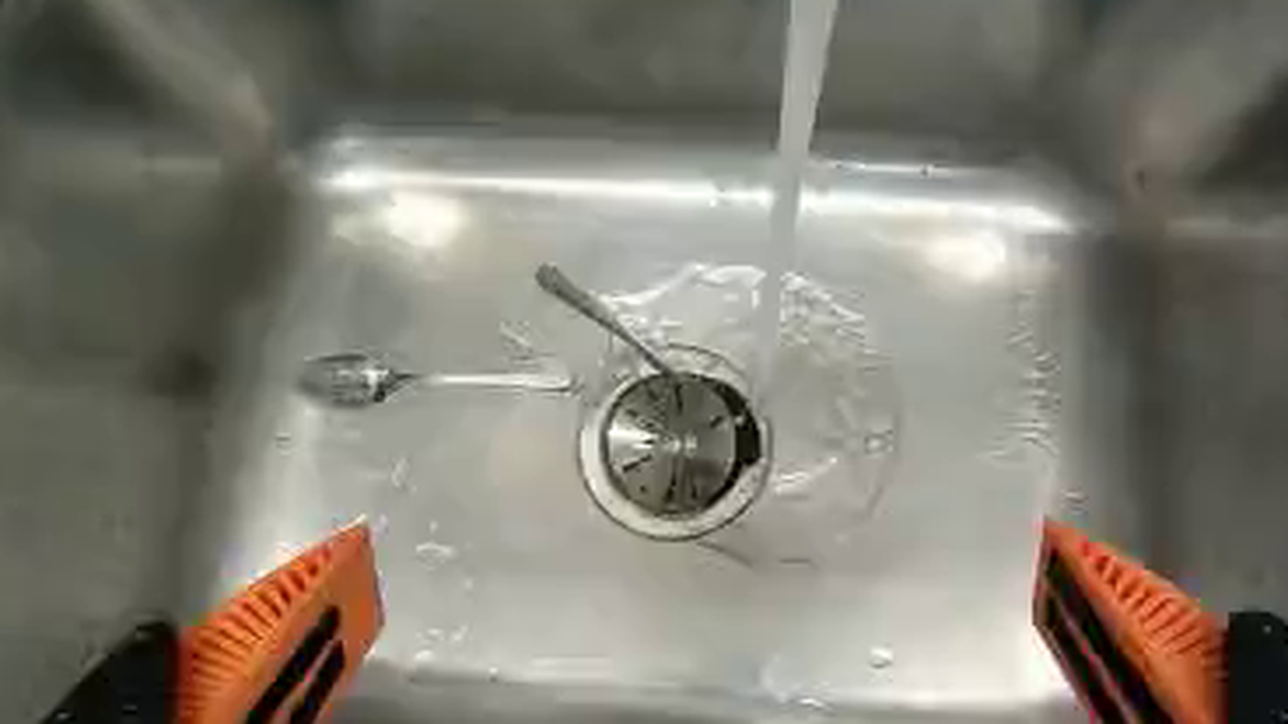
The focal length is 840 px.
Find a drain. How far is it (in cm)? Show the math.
Position in the image: (673, 456)
Endpoints: (599, 505), (752, 400)
Size in the image = sqrt((752 - 599)^2 + (505 - 400)^2) = 186 px
Real size: about 10.8 cm
Distance = focal length * real size / size in the image = 840 * 10.8 / 186 = 48.8 cm
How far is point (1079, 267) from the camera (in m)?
0.48
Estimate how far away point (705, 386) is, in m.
0.50
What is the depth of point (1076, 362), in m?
0.47
